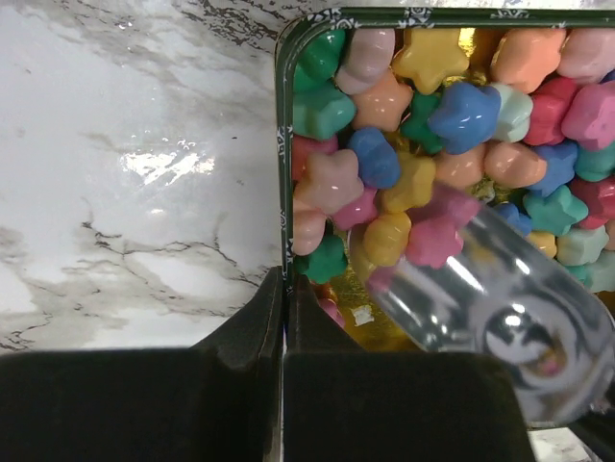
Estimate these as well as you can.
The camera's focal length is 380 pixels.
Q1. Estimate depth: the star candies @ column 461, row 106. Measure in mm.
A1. I'd estimate 123mm.

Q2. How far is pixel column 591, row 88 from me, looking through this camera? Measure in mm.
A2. About 129mm from the camera.

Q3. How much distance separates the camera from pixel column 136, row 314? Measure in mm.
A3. Estimated at 182mm.

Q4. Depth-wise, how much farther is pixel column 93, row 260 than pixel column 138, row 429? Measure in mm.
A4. I'd say 135mm.

